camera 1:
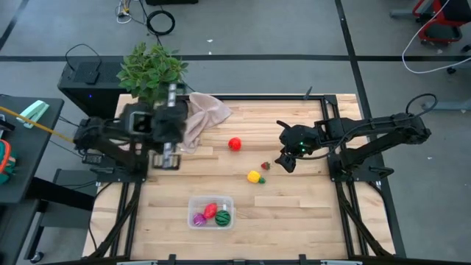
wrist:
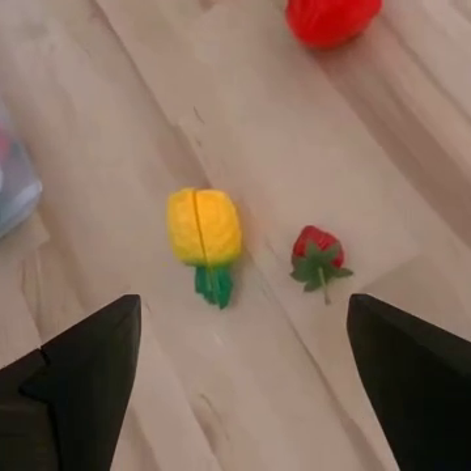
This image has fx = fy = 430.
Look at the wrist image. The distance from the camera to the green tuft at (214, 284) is 28 cm.
